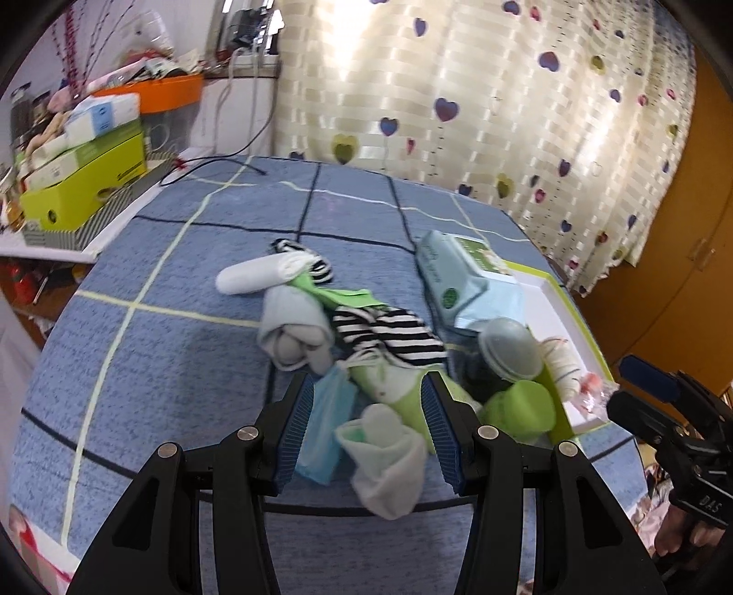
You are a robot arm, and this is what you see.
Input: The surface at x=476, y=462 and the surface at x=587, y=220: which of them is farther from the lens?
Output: the surface at x=587, y=220
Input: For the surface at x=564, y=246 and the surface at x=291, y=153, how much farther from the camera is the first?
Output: 12.4 inches more distance.
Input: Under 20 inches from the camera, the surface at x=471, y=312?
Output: Yes.
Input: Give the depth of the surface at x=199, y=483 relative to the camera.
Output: Around 2.4 inches.
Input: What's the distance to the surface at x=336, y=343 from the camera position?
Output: Roughly 9.2 inches.
